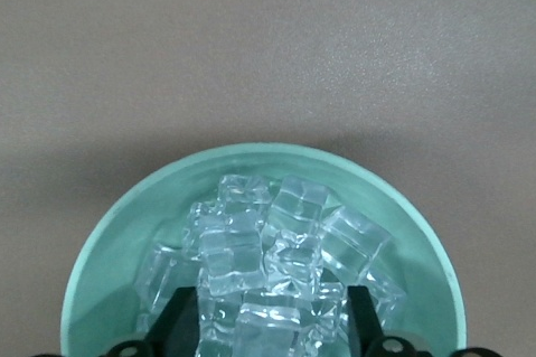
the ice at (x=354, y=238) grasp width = 2.3 cm.
